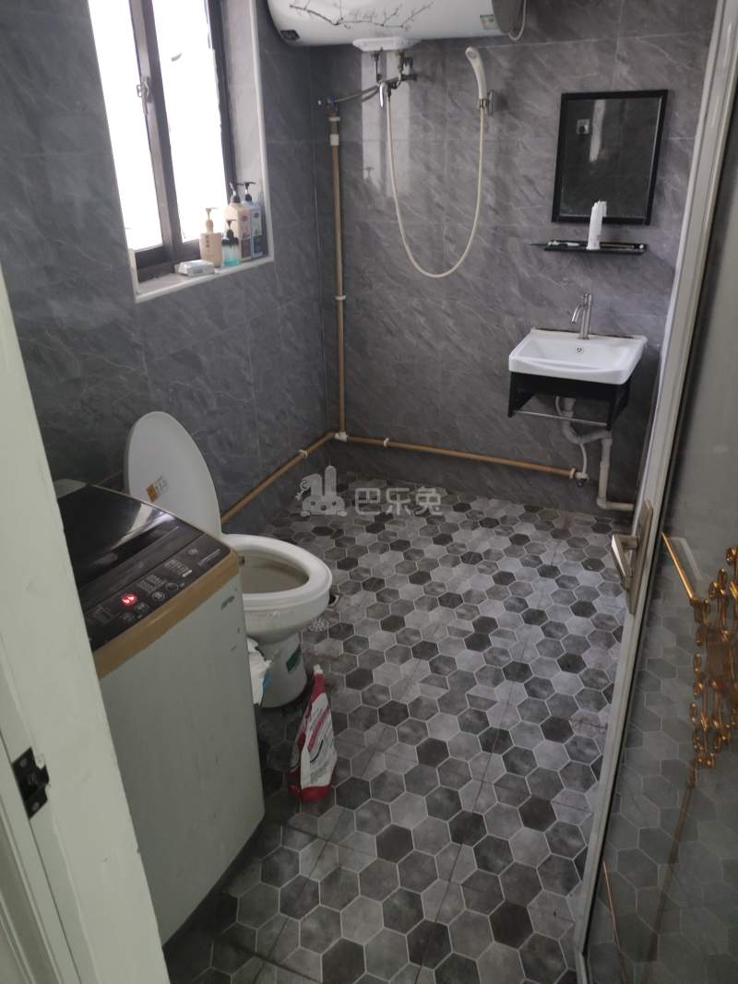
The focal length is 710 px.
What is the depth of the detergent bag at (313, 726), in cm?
174.0
